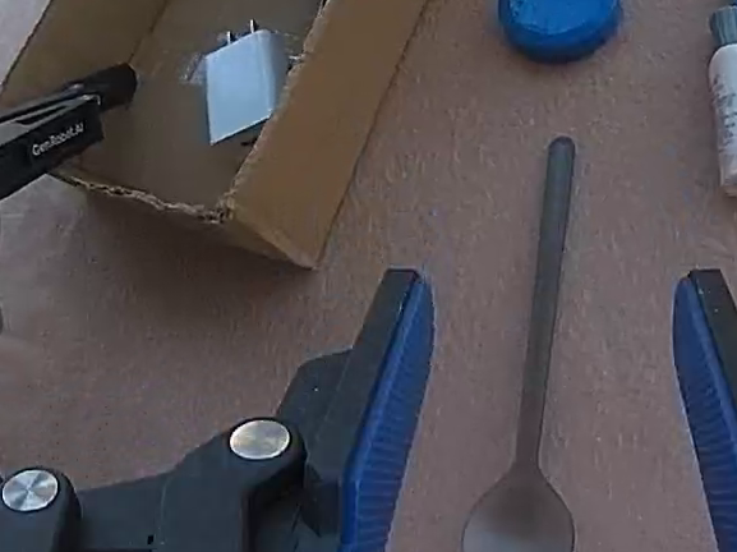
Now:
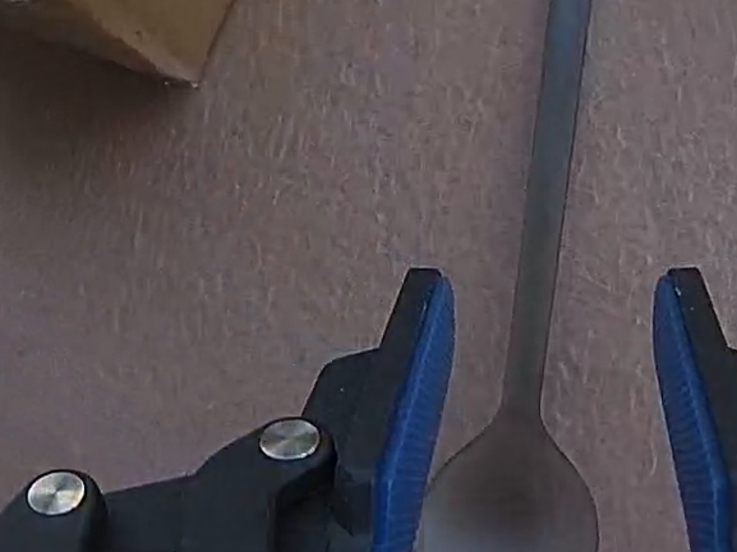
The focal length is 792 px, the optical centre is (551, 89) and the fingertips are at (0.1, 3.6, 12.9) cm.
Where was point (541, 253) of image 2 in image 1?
[538, 366]
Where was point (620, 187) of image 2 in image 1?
[586, 327]
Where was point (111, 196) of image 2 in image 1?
[256, 342]
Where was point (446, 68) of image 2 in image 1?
[478, 257]
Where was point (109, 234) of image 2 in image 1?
[256, 368]
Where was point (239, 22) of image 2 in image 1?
[342, 228]
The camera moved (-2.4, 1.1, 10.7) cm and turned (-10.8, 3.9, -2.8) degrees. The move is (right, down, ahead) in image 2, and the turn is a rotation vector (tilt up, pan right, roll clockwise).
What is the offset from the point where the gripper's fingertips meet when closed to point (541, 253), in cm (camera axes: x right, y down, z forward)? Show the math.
Same point in image 1: (538, 366)
Lens distortion: small
With the camera's turn undone = (538, 366) rotated by (10.8, -3.9, 2.8) degrees = (476, 206)
Disparity in x = 476 − 541 = -65 px
Pixels from centre = 476 − 551 = -75 px
Depth = (focal length × move right − pixels from centre × move ahead) / disparity = (792 × (-2.4) − (-75) × 10.7) / (-65) = (-1900.8 − (-802.5)) / (-65) = -1098.3 / (-65) = 16.9 cm
Right of the camera = (x − centre x) × depth / focal length = (541 − 551) × 16.9 / 792 = -0.2 cm
Down from the camera = (y − centre y) × depth / focal length = (253 − 89) × 16.9 / 792 = 3.5 cm
Offset = (right, down, depth) − fingertips = (-0.2, 3.5, 16.9) − (0.1, 3.6, 12.9) = (-0.3, -0.1, 4.0) cm
Would the fingertips close on that exact spot? no
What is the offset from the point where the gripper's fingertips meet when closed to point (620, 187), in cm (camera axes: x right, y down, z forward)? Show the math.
Same point in image 1: (586, 327)
Lens distortion: small
With the camera's turn undone = (586, 327) rotated by (10.8, -3.9, 2.8) degrees = (524, 171)
Disparity in x = 524 − 620 = -96 px
Pixels from centre = 524 − 551 = -27 px
Depth = (focal length × move right − pixels from centre × move ahead) / disparity = (792 × (-2.4) − (-27) × 10.7) / (-96) = (-1900.8 − (-288.9)) / (-96) = -1611.9 / (-96) = 16.8 cm
Right of the camera = (x − centre x) × depth / focal length = (620 − 551) × 16.8 / 792 = 1.5 cm
Down from the camera = (y − centre y) × depth / focal length = (187 − 89) × 16.8 / 792 = 2.1 cm
Offset = (right, down, depth) − fingertips = (1.5, 2.1, 16.8) − (0.1, 3.6, 12.9) = (1.4, -1.5, 3.9) cm
Would the fingertips close on that exact spot? no
